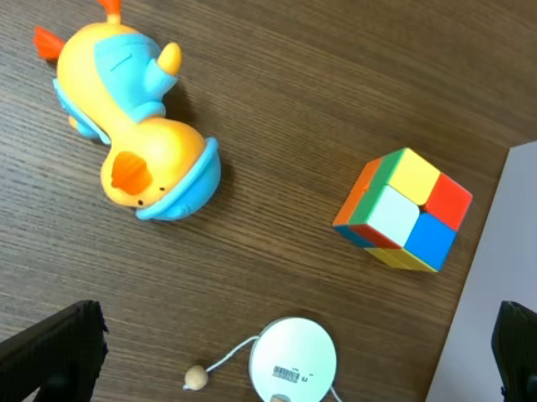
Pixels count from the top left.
the cube at (404, 208) distance from fingertips: 134 millimetres.
the yellow-and-blue duck toy at (162, 169) left-right relation to gripper: Left.
forward reach from the gripper tips to the yellow-and-blue duck toy at (162, 169): 97 millimetres.
